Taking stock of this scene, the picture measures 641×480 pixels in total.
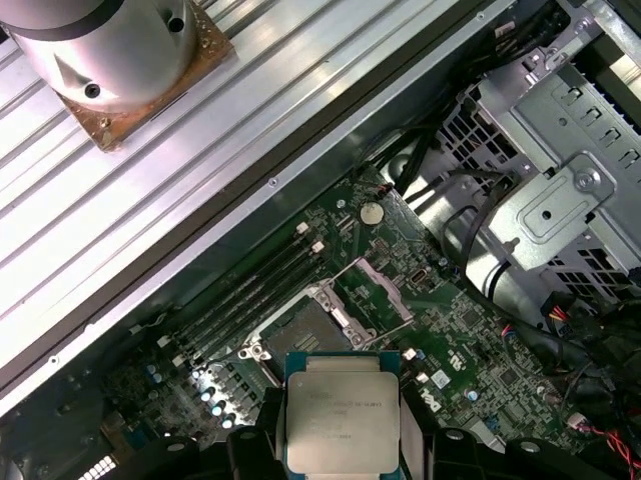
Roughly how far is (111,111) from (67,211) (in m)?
0.10

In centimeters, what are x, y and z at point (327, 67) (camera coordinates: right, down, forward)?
(0.6, -16.9, 37.6)

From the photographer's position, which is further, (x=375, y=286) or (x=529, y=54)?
(x=375, y=286)

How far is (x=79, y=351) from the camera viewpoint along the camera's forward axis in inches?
7.55

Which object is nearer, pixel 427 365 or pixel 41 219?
pixel 427 365

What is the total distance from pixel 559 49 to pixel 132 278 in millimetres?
277

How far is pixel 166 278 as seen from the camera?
19.3 centimetres

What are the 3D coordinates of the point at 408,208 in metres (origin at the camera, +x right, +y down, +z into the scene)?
(0.076, -0.031, 0.345)

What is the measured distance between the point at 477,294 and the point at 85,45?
36.1 cm

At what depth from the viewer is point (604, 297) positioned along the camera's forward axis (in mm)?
306

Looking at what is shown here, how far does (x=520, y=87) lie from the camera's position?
10.45 inches

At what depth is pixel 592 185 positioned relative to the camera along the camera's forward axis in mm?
262

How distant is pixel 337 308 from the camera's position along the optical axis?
332 mm

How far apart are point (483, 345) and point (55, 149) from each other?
1.400 ft

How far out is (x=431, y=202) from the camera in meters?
0.36

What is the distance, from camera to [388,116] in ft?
0.91

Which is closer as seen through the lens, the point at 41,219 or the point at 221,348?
the point at 221,348

